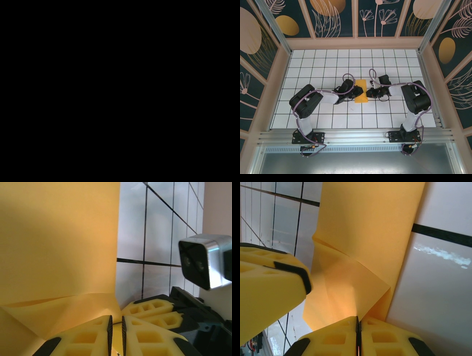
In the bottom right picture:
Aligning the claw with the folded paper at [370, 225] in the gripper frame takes 0.7 cm right and 5.8 cm up.
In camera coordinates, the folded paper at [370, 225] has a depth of 8.8 cm.
